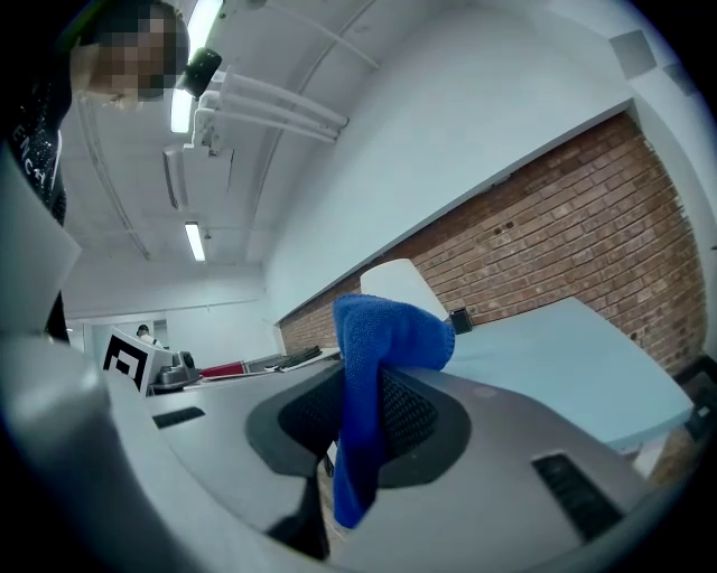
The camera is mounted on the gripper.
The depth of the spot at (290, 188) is 2.38 metres.
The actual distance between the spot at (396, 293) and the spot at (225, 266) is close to 4.89 metres.
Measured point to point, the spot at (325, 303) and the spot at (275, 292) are 1.97 metres apart.
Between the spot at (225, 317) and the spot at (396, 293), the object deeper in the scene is the spot at (225, 317).
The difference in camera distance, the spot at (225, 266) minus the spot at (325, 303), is 1.57 metres.
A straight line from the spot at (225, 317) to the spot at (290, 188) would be 3.28 metres long.
